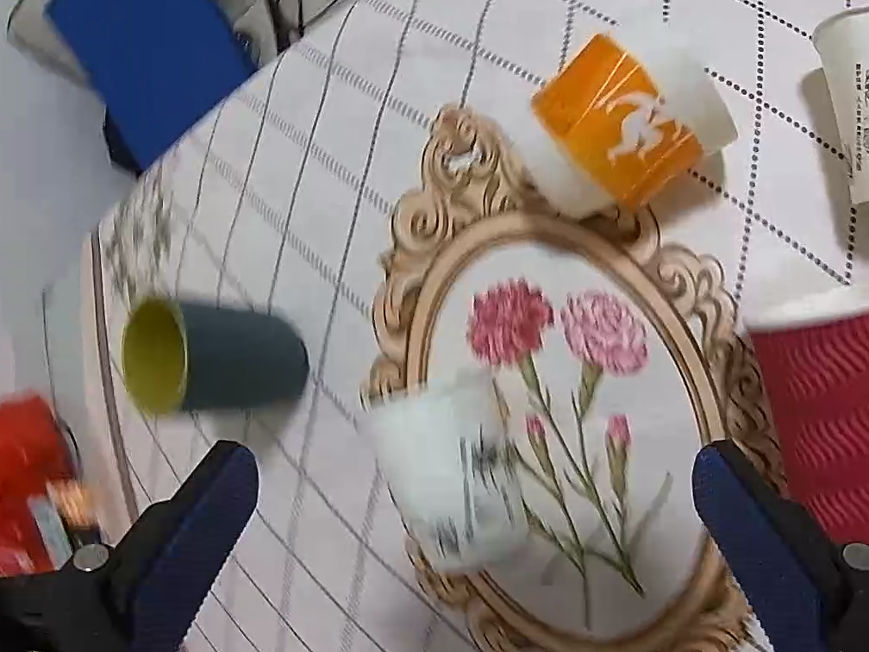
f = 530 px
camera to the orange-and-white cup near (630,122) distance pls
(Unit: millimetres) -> 206mm or so.
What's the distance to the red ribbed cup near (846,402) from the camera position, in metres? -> Close to 0.157m.
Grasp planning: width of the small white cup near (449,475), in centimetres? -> Just about 5.8cm.
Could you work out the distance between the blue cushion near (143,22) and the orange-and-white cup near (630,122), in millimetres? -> Looks like 898mm.
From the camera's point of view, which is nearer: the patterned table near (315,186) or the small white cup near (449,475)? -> The small white cup is closer.
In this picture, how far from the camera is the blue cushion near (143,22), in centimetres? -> Maybe 70.2cm.
